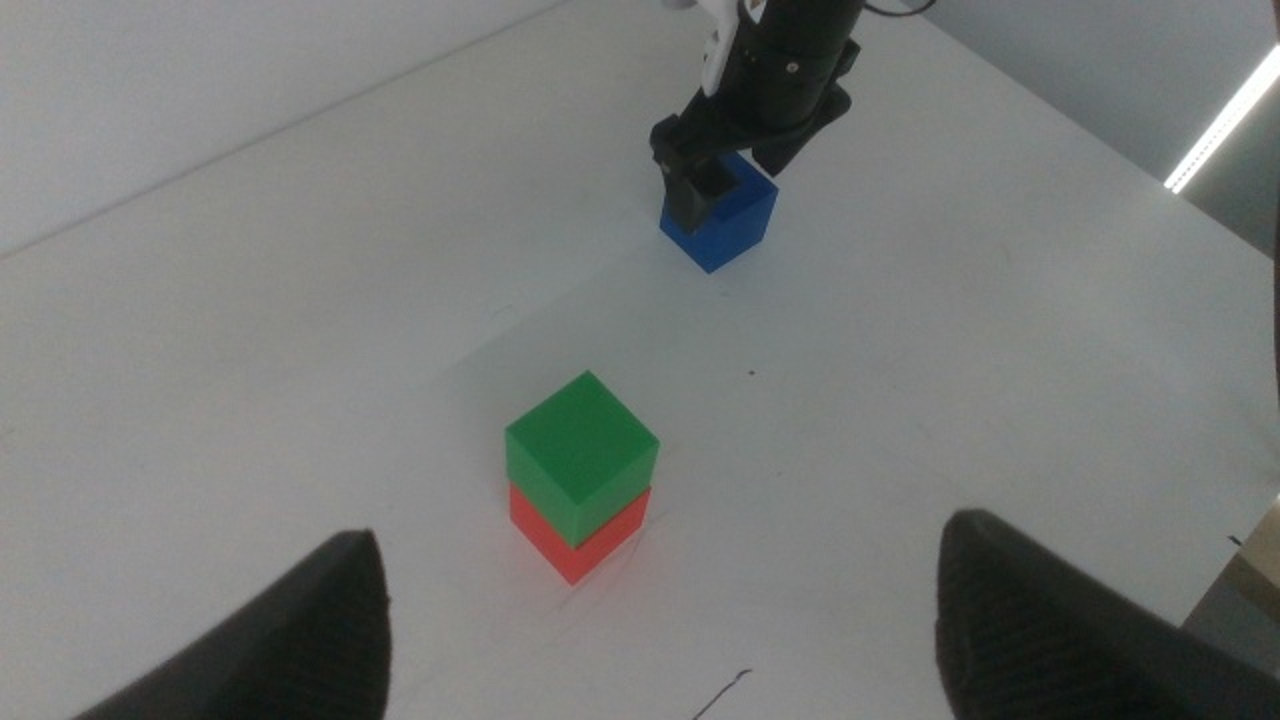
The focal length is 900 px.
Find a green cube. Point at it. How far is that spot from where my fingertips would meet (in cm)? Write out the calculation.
Where the fingertips would meet: pixel (678, 582), depth ≈ 11.9 cm
Green cube: pixel (581, 443), depth ≈ 40.1 cm
Ahead = object depth − fingertip depth = 40.1 − 11.9 = 28.2 cm
Right of the fingertips ≈ -3.4 cm
Down from the fingertips ≈ 0.6 cm
Straight-line distance = √(ahead² + right² + down²) = √(28.2² + (-3.4)² + 0.6²) = 28.4 cm
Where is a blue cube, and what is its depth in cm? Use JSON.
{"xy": [735, 227], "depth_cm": 57.9}
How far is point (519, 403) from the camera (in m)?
0.539
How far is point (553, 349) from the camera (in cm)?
56.2
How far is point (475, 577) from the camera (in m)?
0.473
